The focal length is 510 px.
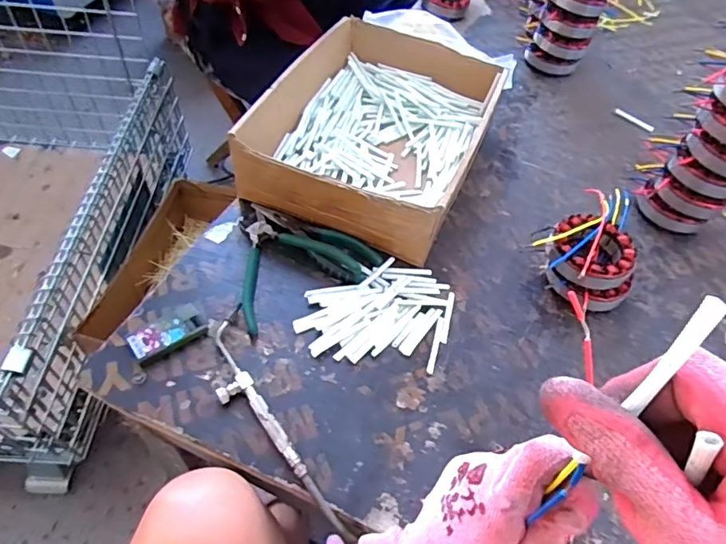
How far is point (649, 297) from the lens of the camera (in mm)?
572

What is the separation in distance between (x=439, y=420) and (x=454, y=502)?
18.4cm

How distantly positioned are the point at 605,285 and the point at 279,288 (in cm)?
33.5

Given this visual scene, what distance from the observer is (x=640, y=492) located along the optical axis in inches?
6.12

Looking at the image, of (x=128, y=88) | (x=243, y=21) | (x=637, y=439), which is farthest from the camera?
(x=128, y=88)

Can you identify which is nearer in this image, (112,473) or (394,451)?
(394,451)

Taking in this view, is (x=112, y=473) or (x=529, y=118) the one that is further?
(x=112, y=473)

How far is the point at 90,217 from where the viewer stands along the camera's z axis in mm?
859

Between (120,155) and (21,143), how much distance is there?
568 millimetres

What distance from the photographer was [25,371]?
2.252ft

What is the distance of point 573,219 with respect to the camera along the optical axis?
0.553 meters

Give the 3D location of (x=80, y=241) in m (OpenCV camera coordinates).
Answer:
(-0.460, -0.050, 0.832)

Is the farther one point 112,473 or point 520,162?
point 112,473

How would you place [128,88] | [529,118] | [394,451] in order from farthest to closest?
[128,88] > [529,118] > [394,451]

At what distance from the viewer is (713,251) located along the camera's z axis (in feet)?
2.073

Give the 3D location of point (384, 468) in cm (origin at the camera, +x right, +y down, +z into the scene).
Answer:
(1.8, 16.6, 43.0)

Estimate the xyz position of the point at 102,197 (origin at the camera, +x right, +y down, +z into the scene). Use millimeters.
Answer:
(-453, -130, 887)

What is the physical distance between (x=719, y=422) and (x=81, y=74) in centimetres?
132.6

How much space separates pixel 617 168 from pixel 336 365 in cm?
50.1

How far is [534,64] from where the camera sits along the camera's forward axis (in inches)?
33.30

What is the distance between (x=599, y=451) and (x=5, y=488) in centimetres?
108.9

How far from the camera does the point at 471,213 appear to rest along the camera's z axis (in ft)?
2.049

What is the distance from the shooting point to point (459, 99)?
2.376 ft
